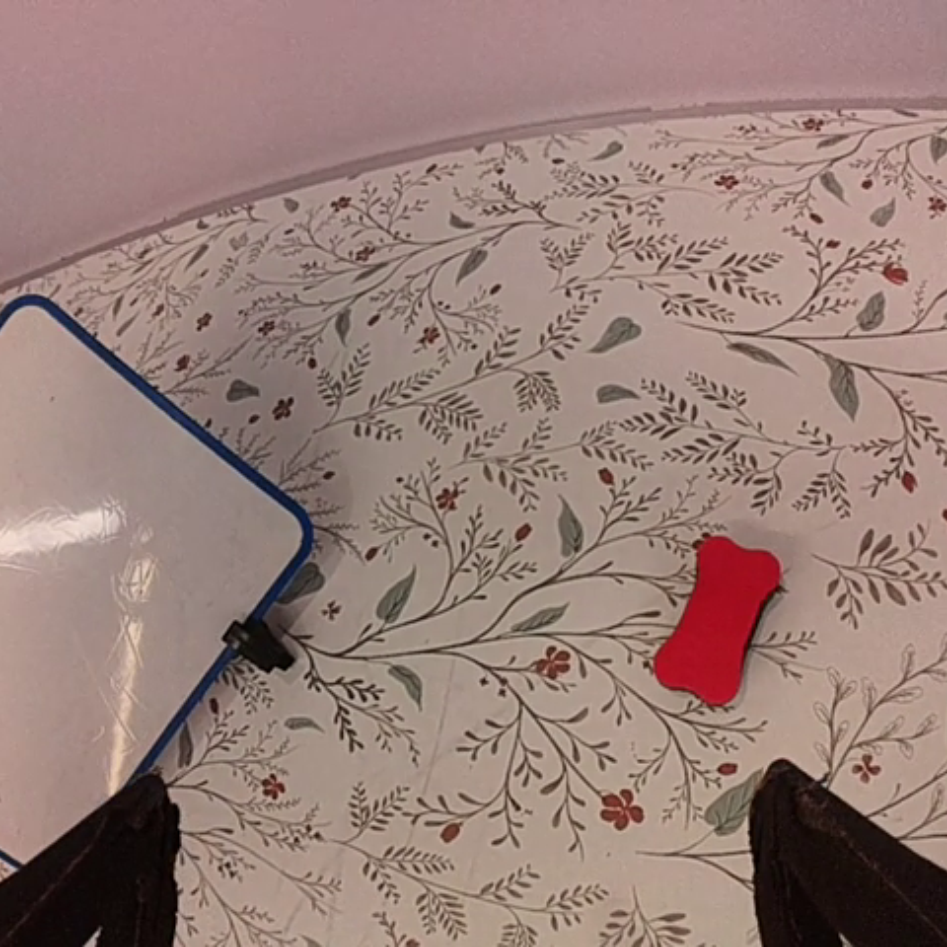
Q1. fingertips to the whiteboard at pixel (x=54, y=567), forward component along the gripper's pointing direction only?
[A] 0.191 metres [B] 0.292 metres [C] 0.082 metres [D] 0.125 metres
A1. [A]

Q2. How much more must the gripper move forward for its fingers to be level with the red eraser at pixel (x=699, y=661)?
[A] 0.474 metres [B] 0.315 metres [C] 0.139 metres [D] 0.210 metres
A2. [C]

Q3. The gripper must shift which way to line up with the whiteboard at pixel (x=54, y=567), left or right?
[A] right [B] left
A3. [B]

Q4. How far left or right of the fingertips is the red eraser at pixel (x=699, y=661)?
[A] right 0.101 metres [B] left 0.101 metres
A4. [A]

